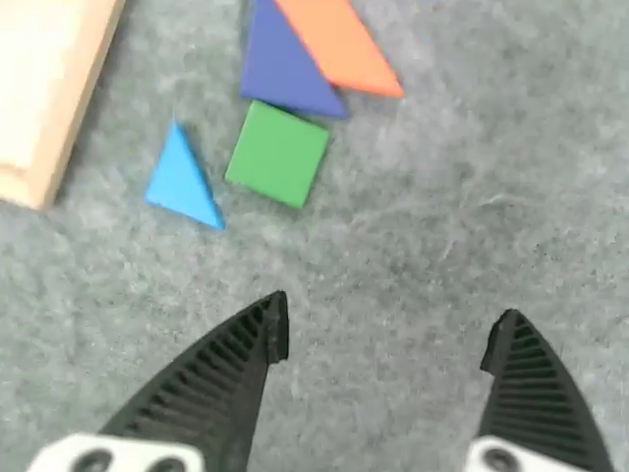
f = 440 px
In camera coordinates, pixel (x=275, y=206) has a depth of 7.8 inches.
Comparing pixel (x=609, y=62) and pixel (x=147, y=412), the more distant object is pixel (x=609, y=62).
From the viewpoint of this photo, pixel (x=367, y=294) is 8.2 inches away.
Pixel (x=64, y=164) is at a depth of 7.3 inches.
Pixel (x=64, y=164) lies at a distance from pixel (x=147, y=412) of about 5.6 inches.
Pixel (x=611, y=370) lies at roughly 9.1 inches from the camera.
The vector from pixel (x=609, y=62) to pixel (x=611, y=370) has a length of 6.2 inches.
